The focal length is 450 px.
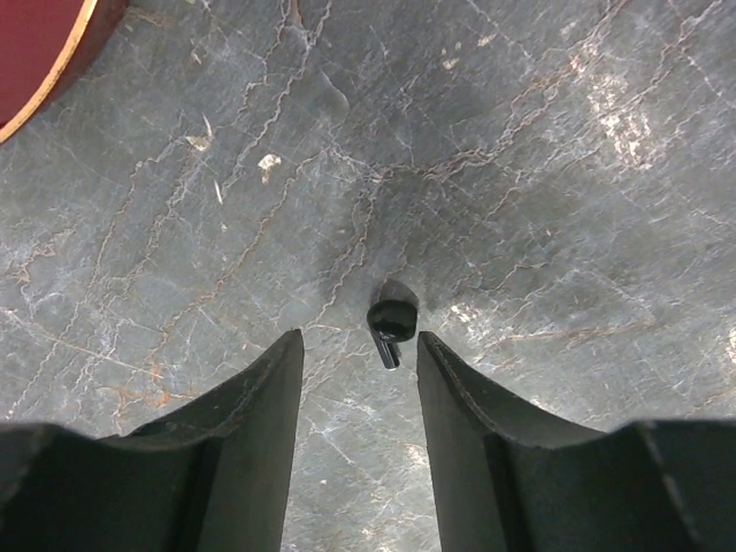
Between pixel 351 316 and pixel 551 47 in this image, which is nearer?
pixel 551 47

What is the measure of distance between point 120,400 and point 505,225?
20.4 centimetres

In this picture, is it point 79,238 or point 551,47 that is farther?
point 79,238

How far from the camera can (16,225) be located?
0.186 meters

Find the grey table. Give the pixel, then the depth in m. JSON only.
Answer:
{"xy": [552, 173], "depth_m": 0.131}

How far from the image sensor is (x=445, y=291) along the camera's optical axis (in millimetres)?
156

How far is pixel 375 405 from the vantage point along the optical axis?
189mm

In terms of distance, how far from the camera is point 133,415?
22.8 centimetres

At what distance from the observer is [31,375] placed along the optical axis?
23.1 centimetres

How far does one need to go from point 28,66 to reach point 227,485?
14.9 cm

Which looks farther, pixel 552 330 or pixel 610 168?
pixel 552 330

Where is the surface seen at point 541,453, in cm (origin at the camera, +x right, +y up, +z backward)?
(1.8, -1.8, -4.6)

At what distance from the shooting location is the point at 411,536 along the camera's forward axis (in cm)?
22.5

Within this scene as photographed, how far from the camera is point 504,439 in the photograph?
0.205ft

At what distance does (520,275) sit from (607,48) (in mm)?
68

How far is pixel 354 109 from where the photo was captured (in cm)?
13.5

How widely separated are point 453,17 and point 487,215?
5.6cm

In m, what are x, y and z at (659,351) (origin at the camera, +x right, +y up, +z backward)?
(0.099, -0.025, -0.149)
